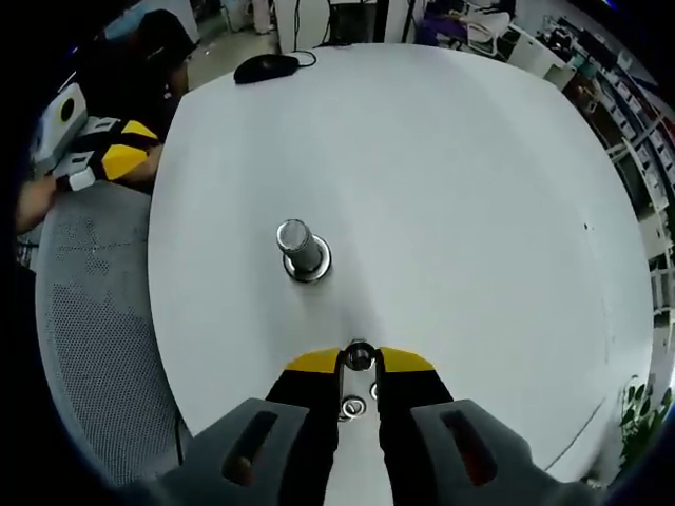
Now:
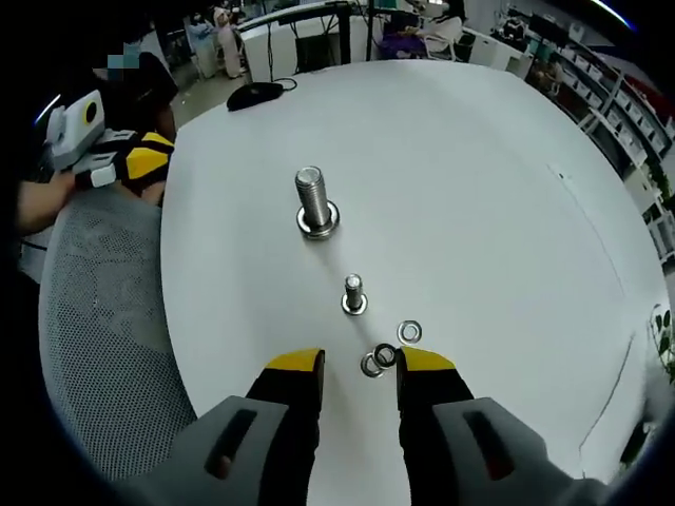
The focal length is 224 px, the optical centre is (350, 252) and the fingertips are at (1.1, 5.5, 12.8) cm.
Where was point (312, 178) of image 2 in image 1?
[295, 243]
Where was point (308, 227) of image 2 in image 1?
[295, 270]
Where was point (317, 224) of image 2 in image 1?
[305, 270]
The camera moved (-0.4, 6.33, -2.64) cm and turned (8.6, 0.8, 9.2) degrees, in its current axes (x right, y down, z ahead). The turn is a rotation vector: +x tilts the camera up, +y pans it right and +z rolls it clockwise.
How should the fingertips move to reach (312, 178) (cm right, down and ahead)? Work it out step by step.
In image 1: (295, 243)
Lens distortion: small
With the camera's turn undone = (295, 243) rotated by (-8.6, -0.8, -9.2) degrees = (293, 286)
Parallax in y = 286 - 178 = 108 px
Pixels from centre = 286 - 252 = 34 px
Depth = (focal length * move down - pixels from centre * move ahead) / parallax = (224 * 6.33 - 34 * (-2.64)) / 108 = (1417.92 - (-89.76)) / 108 = 1507.68 / 108 = 14.0 cm
Right of the camera ≈ -2.5 cm
Down from the camera ≈ -4.8 cm
Offset = (right, down, depth) - fingertips = (-2.5, -4.8, 14.0) - (1.1, 5.5, 12.8) = (-3.6, -10.3, 1.2) cm
Between the fingers? no
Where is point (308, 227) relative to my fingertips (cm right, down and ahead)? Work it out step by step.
In image 1: (295, 270)
Lens distortion: small
With the camera's turn undone = (295, 270) rotated by (-8.6, -0.8, -9.2) degrees = (297, 314)
Parallax in y = 314 - 227 = 87 px
Pixels from centre = 314 - 252 = 62 px
Depth = (focal length * move down - pixels from centre * move ahead) / parallax = (224 * 6.33 - 62 * (-2.64)) / 87 = (1417.92 - (-163.68)) / 87 = 1581.6 / 87 = 18.2 cm
Right of the camera = (x - centre x) * depth / focal length = (308 - 350) * 18.2 / 224 = -3.4 cm
Down from the camera = (y - centre y) * depth / focal length = (227 - 252) * 18.2 / 224 = -2.0 cm
Offset = (right, down, depth) - fingertips = (-3.4, -2.0, 18.2) - (1.1, 5.5, 12.8) = (-4.5, -7.5, 5.4) cm
Between the fingers? no
